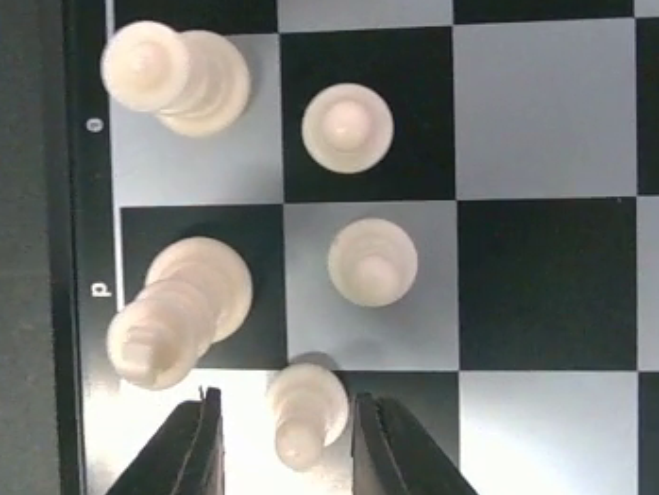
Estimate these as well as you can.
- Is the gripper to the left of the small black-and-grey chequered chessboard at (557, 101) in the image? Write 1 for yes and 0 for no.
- 1
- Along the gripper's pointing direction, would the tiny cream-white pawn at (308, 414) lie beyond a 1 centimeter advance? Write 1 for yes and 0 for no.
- 1
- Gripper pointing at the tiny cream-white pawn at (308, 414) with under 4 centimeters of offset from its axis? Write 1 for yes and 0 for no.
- 1
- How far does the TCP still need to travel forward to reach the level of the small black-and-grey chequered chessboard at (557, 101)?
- 2.1 inches forward.
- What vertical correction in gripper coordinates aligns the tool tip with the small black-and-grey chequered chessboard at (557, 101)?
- 1.1 inches up.
